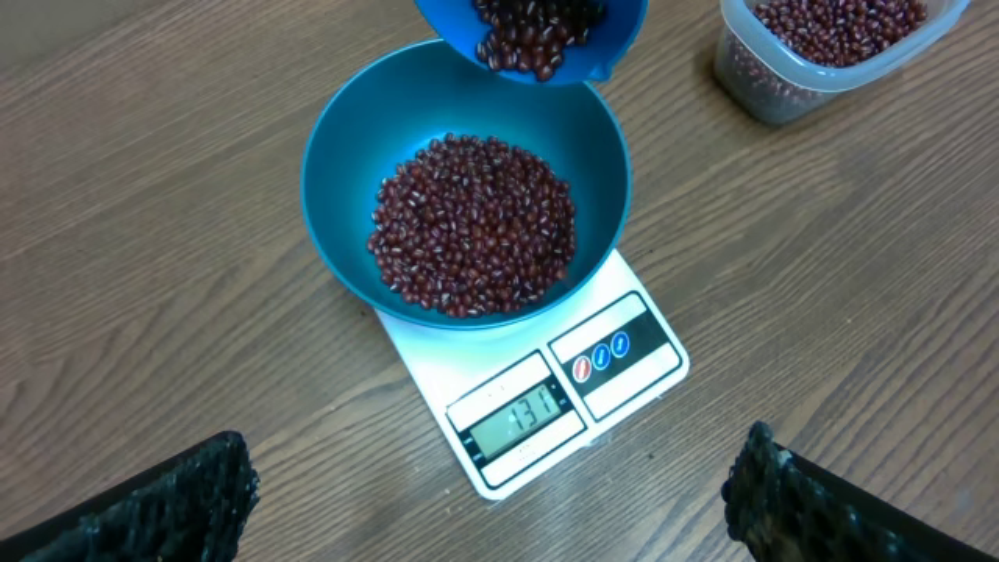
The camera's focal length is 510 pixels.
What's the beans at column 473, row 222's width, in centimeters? 12.7 cm
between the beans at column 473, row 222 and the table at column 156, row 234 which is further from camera the table
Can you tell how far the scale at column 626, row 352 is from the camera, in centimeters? 31.6 cm
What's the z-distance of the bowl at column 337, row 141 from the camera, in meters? 0.282 m
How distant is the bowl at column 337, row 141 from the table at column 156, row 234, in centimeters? 17.9 cm
